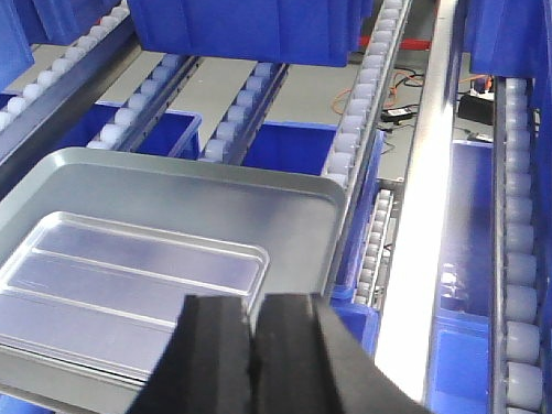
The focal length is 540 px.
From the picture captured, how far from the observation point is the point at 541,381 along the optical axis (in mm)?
391

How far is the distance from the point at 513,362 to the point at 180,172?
1.107 ft

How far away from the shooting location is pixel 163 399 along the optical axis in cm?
8.2

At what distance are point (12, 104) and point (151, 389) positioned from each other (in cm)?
64.9

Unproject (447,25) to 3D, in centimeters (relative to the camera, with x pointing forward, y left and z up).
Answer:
(76.5, -23.6, 25.1)

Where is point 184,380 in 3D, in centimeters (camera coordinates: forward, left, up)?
(8.6, 1.4, -2.7)

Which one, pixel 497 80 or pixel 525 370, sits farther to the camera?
pixel 497 80

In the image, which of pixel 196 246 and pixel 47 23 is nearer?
pixel 196 246

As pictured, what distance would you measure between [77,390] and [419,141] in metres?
0.400

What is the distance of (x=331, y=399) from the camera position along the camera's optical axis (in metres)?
0.084

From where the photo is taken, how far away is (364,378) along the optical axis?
86mm

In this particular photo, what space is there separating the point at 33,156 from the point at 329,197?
341 millimetres

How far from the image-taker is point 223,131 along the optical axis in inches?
25.42

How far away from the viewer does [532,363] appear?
40.8 cm

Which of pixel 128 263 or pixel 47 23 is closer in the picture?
pixel 128 263

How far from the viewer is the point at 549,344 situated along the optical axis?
40.4 centimetres

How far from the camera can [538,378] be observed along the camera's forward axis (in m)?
0.392

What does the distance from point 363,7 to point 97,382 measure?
563mm

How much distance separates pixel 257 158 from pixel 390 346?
1.100 meters

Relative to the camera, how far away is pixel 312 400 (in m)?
0.085

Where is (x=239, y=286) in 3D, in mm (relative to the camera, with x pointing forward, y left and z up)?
(448, 30, -65)
